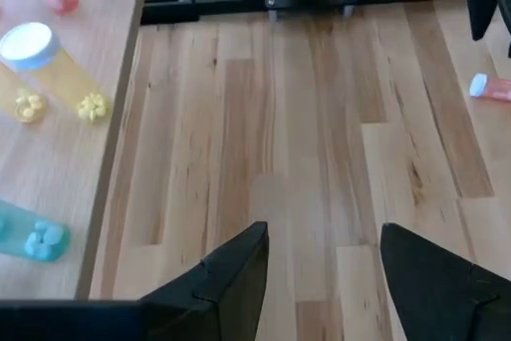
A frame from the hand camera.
Which side of the white cap seen at (28, 45) are the jaws on in the picture, left or right? right
Pretend the robot grabs the pink bottle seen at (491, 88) and brings it to the white cap seen at (28, 45). Does the gripper carry it left or right in the frame? left
With respect to the camera, is the pink bottle moved farther or closer when it's brought to the white cap seen at (28, 45)? closer
